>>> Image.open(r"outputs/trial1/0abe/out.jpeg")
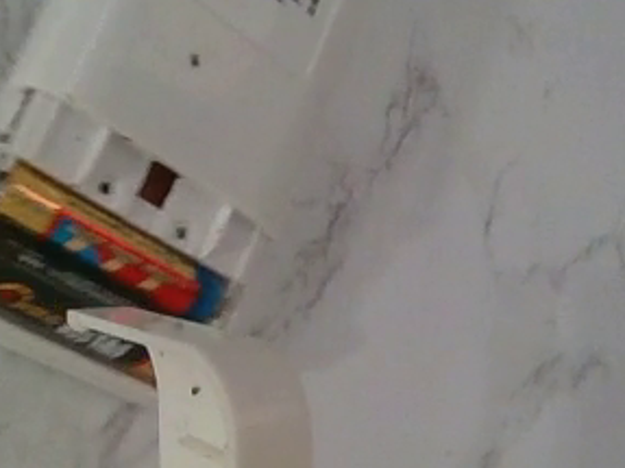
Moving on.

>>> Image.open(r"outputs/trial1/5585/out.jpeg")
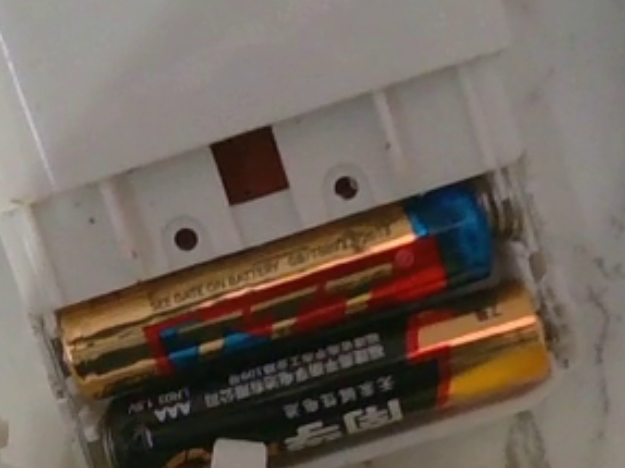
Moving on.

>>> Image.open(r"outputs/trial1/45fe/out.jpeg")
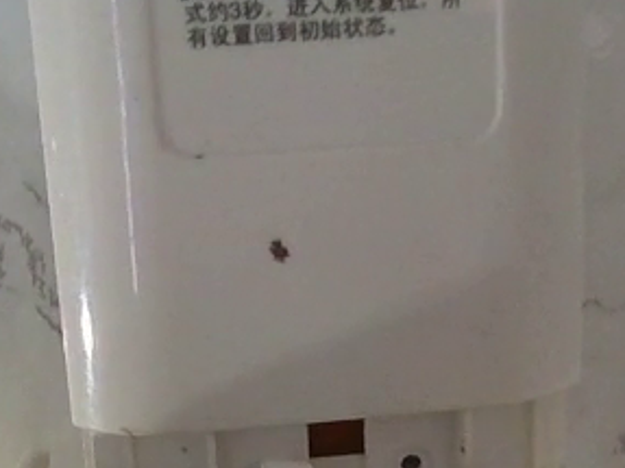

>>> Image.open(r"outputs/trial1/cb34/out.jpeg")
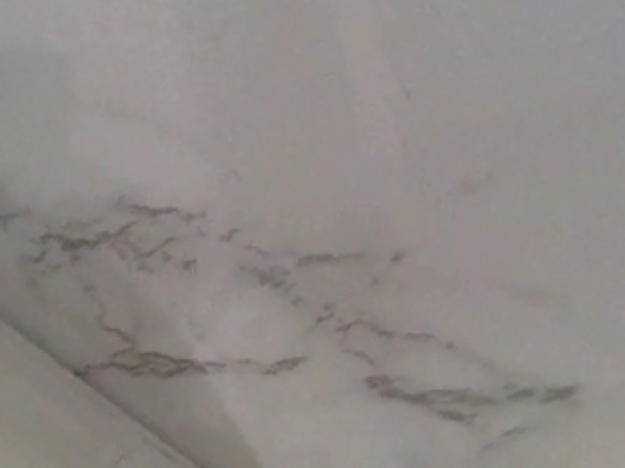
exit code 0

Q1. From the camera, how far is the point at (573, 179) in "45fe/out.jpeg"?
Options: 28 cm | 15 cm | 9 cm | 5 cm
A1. 9 cm

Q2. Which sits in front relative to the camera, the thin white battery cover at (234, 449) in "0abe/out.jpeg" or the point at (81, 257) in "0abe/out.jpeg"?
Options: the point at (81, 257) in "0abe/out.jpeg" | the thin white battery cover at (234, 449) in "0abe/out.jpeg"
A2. the thin white battery cover at (234, 449) in "0abe/out.jpeg"

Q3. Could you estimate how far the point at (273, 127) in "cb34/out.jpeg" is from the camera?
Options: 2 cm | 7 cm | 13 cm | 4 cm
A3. 13 cm

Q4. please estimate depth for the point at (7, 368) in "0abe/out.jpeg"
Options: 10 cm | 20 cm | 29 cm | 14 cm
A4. 14 cm

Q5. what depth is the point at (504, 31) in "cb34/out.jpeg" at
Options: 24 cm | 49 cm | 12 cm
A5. 12 cm

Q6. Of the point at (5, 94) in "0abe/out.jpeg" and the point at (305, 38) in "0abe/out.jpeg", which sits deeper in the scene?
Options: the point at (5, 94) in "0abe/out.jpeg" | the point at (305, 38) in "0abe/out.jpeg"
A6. the point at (305, 38) in "0abe/out.jpeg"

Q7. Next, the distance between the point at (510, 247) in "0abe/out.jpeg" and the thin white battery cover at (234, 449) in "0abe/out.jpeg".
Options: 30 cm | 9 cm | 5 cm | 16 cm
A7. 16 cm

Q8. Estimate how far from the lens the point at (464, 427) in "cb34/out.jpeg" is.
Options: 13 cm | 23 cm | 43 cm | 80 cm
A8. 13 cm

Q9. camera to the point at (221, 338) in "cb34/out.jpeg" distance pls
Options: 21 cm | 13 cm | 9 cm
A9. 13 cm

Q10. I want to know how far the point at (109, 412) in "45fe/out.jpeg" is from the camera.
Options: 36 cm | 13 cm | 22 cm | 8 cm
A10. 8 cm

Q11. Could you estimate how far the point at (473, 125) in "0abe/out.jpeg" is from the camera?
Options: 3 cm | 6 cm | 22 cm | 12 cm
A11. 22 cm

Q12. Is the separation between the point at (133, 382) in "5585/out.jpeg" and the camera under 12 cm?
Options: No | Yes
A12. Yes

